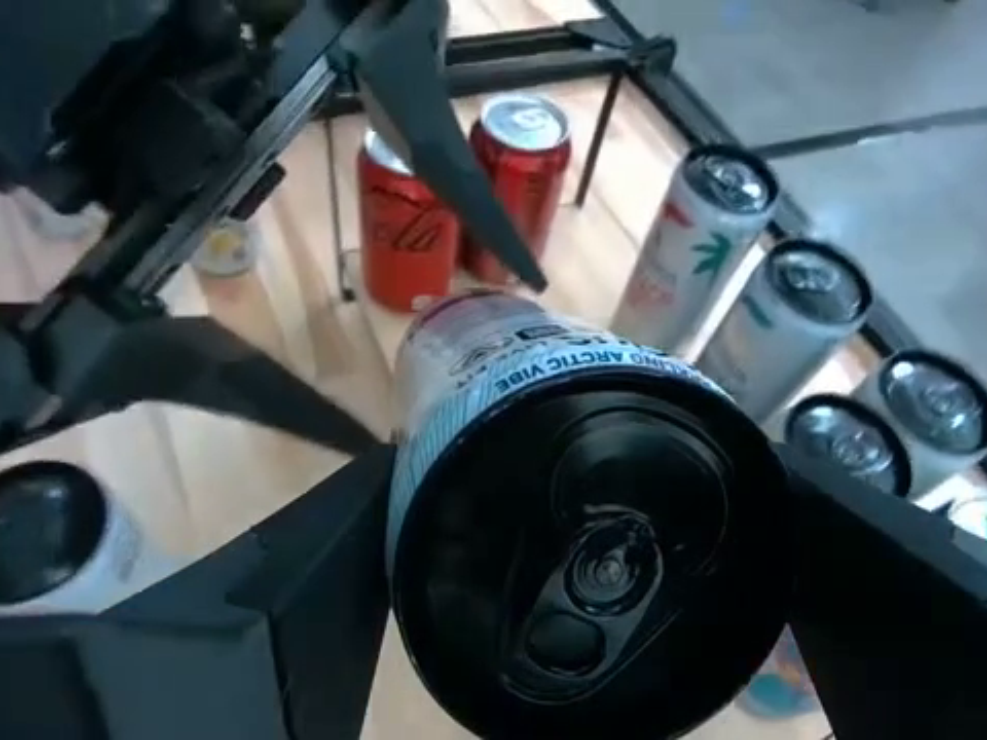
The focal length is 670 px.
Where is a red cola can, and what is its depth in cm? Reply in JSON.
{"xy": [406, 218], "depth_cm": 37.8}
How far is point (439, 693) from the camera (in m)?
0.09
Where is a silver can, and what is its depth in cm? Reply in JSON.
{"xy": [922, 391], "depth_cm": 29.1}
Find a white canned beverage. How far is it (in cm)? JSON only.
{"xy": [722, 196], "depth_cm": 34.7}
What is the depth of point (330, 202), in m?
0.57
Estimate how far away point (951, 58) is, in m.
2.81
